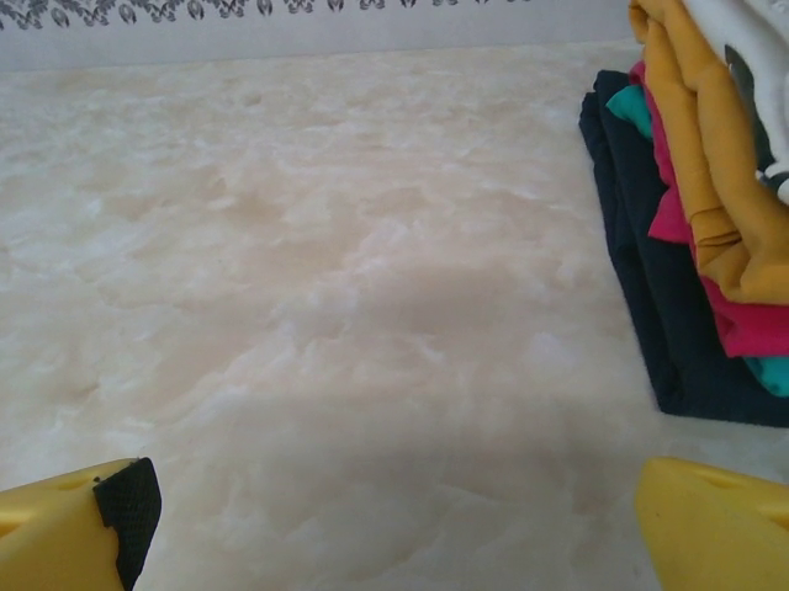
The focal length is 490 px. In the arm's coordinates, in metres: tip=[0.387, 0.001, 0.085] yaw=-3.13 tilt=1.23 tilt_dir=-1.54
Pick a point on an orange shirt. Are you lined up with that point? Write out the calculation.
Orange shirt: at (709, 160)
Where the gripper would land if lowered vertically: (415, 586)
Gap right in the image: about 0.106 m
Gap up in the image: about 0.105 m
Image right, in the arm's axes = (cos(yaw), sin(yaw)) = (cos(-3.13), sin(-3.13)) = (-1.000, -0.012)
Image up, in the arm's axes = (-sin(yaw), cos(yaw)) = (0.012, -1.000)
Move = gap right * image right + gap up * image up = 0.106 * (-1.000, -0.012) + 0.105 * (0.012, -1.000) = (-0.105, -0.106) m
Target = tip + move = (0.387, 0.001) + (-0.105, -0.106) = (0.282, -0.105) m
Distance to move = sqrt((-0.105)^2 + (-0.106)^2) = 0.149 m
Lined up (within 0.02 m)? 0.149 >= 0.02, so no
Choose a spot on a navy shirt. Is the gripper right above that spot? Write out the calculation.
Navy shirt: at (641, 283)
Where the gripper would land if lowered vertically: (415, 586)
Gap right in the image: about 0.103 m
Gap up in the image: about 0.112 m
Image right, in the arm's axes = (cos(yaw), sin(yaw)) = (cos(-3.13), sin(-3.13)) = (-1.000, -0.012)
Image up, in the arm's axes = (-sin(yaw), cos(yaw)) = (0.012, -1.000)
Move = gap right * image right + gap up * image up = 0.103 * (-1.000, -0.012) + 0.112 * (0.012, -1.000) = (-0.102, -0.113) m
Target = tip + move = (0.387, 0.001) + (-0.102, -0.113) = (0.285, -0.112) m
Distance to move = sqrt((-0.102)^2 + (-0.113)^2) = 0.152 m
Lined up (within 0.02 m)? 0.152 >= 0.02, so no
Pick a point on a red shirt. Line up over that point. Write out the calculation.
Red shirt: at (727, 321)
Where the gripper would land if lowered vertically: (415, 586)
Gap right in the image: about 0.108 m
Gap up in the image: about 0.066 m
Image right, in the arm's axes = (cos(yaw), sin(yaw)) = (cos(-3.13), sin(-3.13)) = (-1.000, -0.012)
Image up, in the arm's axes = (-sin(yaw), cos(yaw)) = (0.012, -1.000)
Move = gap right * image right + gap up * image up = 0.108 * (-1.000, -0.012) + 0.066 * (0.012, -1.000) = (-0.107, -0.067) m
Target = tip + move = (0.387, 0.001) + (-0.107, -0.067) = (0.280, -0.066) m
Distance to move = sqrt((-0.107)^2 + (-0.067)^2) = 0.126 m
Lined up before moving (within 0.02 m)? 0.126 >= 0.02, so no
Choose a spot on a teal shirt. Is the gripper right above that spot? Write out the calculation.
Teal shirt: at (630, 108)
Where the gripper would land if lowered vertically: (415, 586)
Gap right in the image: about 0.130 m
Gap up in the image: about 0.223 m
Image right, in the arm's axes = (cos(yaw), sin(yaw)) = (cos(-3.13), sin(-3.13)) = (-1.000, -0.012)
Image up, in the arm's axes = (-sin(yaw), cos(yaw)) = (0.012, -1.000)
Move = gap right * image right + gap up * image up = 0.130 * (-1.000, -0.012) + 0.223 * (0.012, -1.000) = (-0.127, -0.225) m
Target = tip + move = (0.387, 0.001) + (-0.127, -0.225) = (0.260, -0.224) m
Distance to move = sqrt((-0.127)^2 + (-0.225)^2) = 0.258 m
Lined up (within 0.02 m)? 0.258 >= 0.02, so no
